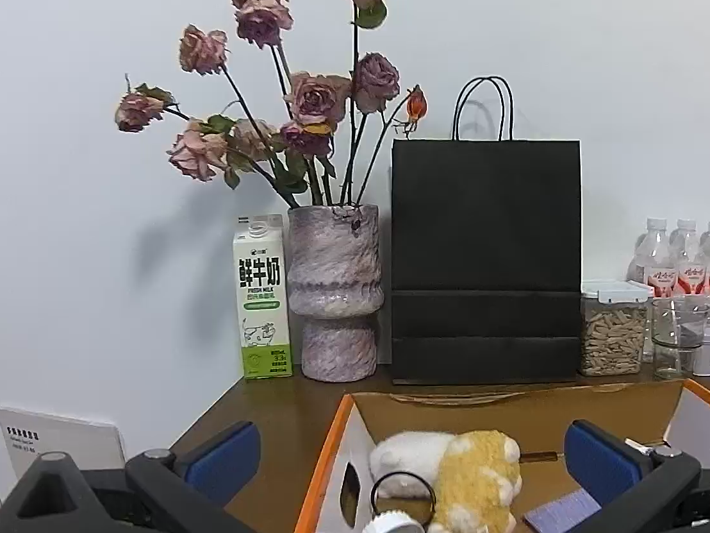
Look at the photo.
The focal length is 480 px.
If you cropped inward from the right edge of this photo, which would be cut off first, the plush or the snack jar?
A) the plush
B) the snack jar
B

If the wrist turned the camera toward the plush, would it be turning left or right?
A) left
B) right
B

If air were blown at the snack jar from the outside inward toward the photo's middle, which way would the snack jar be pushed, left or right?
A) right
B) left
B

